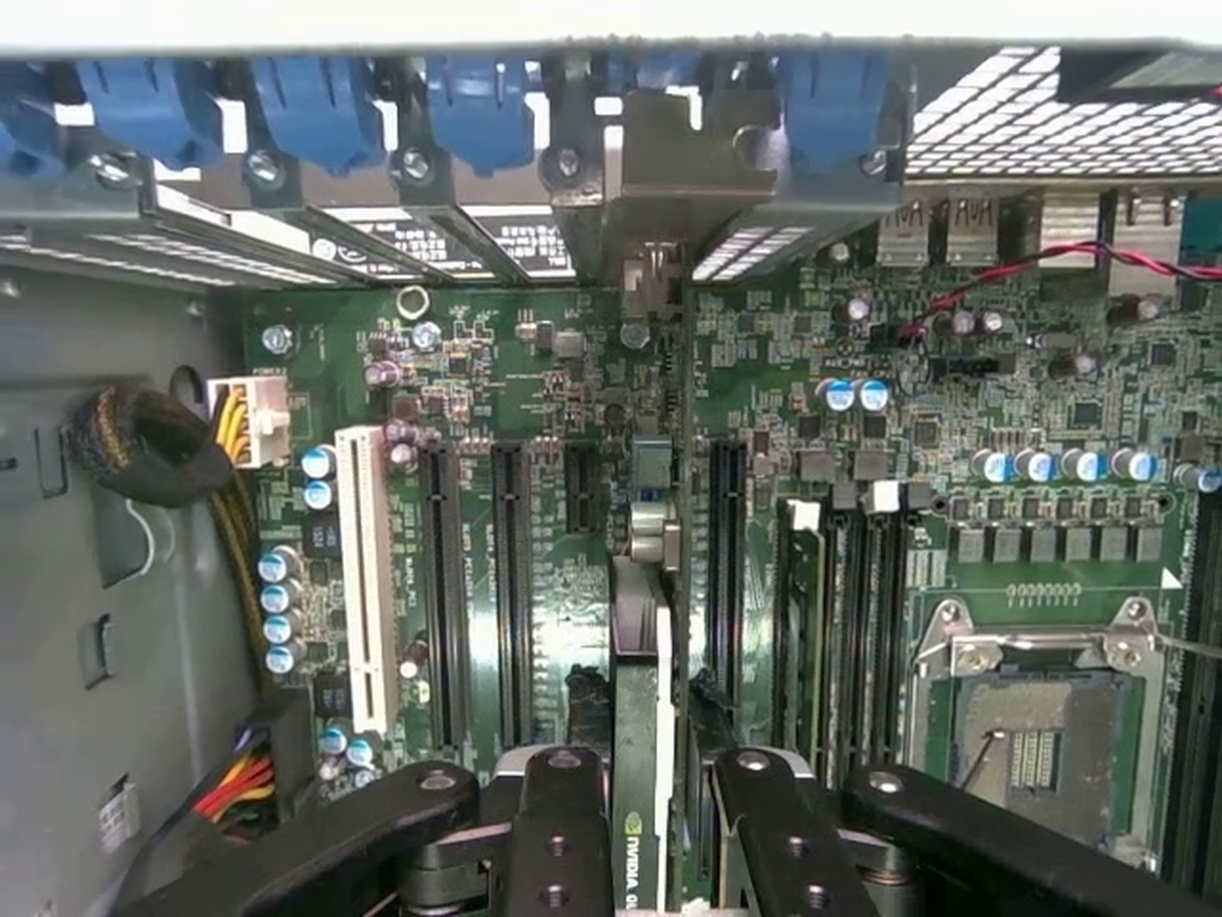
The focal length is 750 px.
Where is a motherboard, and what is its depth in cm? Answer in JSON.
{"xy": [919, 545], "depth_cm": 21.9}
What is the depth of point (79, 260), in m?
0.14
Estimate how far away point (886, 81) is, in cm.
8.5
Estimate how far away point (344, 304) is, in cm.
20.9
